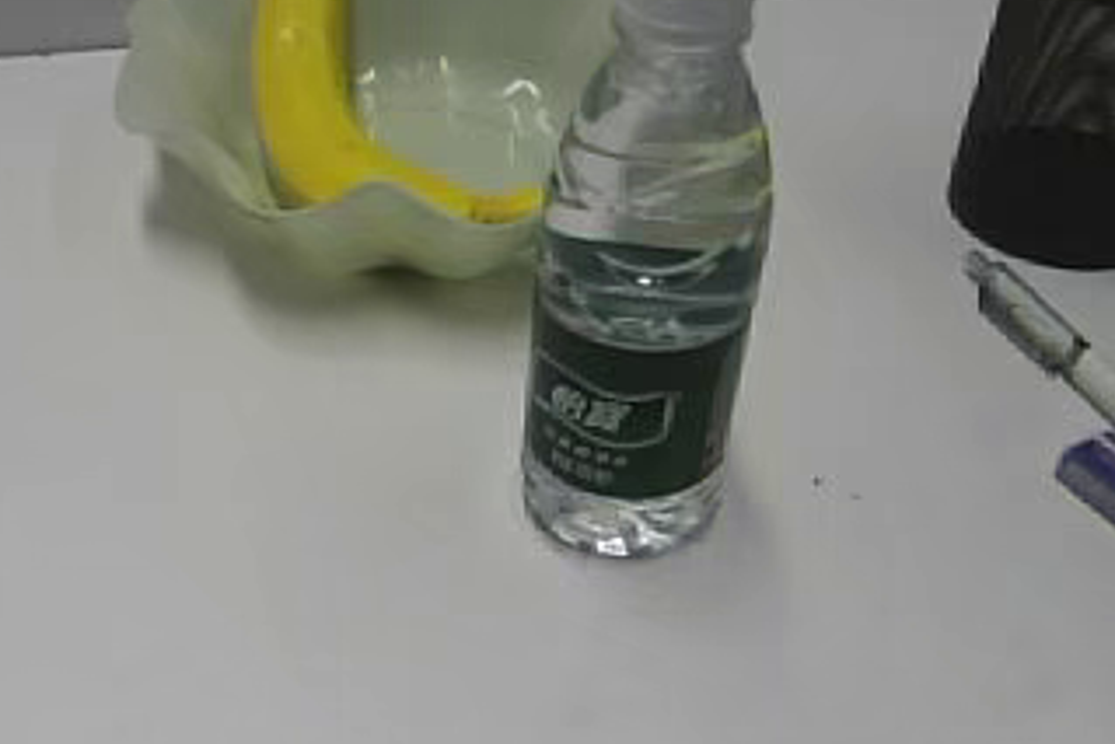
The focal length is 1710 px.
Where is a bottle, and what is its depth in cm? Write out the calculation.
Position in the image: (648, 253)
Edge pixels: (544, 217), (764, 259)
Size in the image = sqrt((764 - 544)**2 + (259 - 217)**2) = 224 px
Actual size ~ 5.5 cm
Distance = focal length * actual size / size in the image = 1710 * 5.5 / 224 = 42.0 cm
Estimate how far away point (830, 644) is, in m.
0.472
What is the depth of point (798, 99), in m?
0.671
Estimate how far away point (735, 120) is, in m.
0.405
